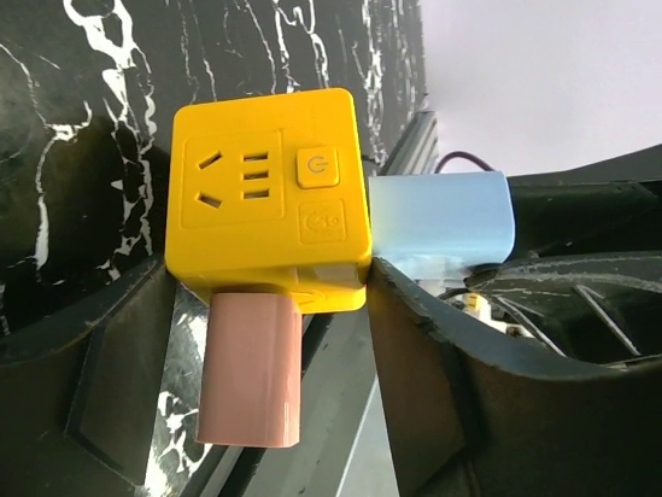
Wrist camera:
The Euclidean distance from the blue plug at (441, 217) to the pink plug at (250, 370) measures 7.3 cm.
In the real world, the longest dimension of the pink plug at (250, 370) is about 4.3 cm.
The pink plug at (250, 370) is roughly 2.9 cm across.
